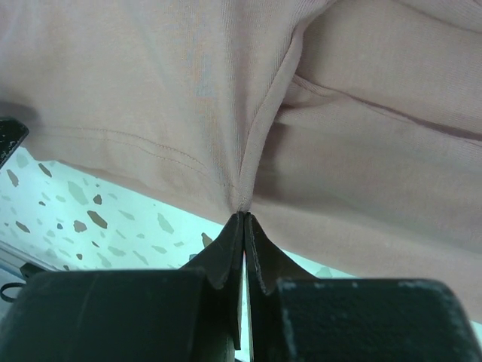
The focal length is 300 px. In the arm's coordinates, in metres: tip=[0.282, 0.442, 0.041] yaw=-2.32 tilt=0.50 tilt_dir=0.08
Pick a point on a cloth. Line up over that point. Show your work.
Cloth: at (325, 117)
Going straight down, the gripper lands at: (259, 198)
Offset right in the image ≈ 0.031 m
Offset up in the image ≈ 0.052 m
Image right, in the arm's axes = (cos(yaw), sin(yaw)) = (cos(-2.32), sin(-2.32)) = (-0.681, -0.732)
Image up, in the arm's axes = (-sin(yaw), cos(yaw)) = (0.732, -0.681)
Move = offset right * image right + offset up * image up = 0.031 * (-0.681, -0.732) + 0.052 * (0.732, -0.681) = (0.017, -0.058) m
Goal = tip + move = (0.282, 0.442) + (0.017, -0.058) = (0.299, 0.384) m
Length of the move = sqrt(0.017^2 + (-0.058)^2) = 0.060 m
Lined up to begin with (within 0.02 m)? 0.060 >= 0.02, so no
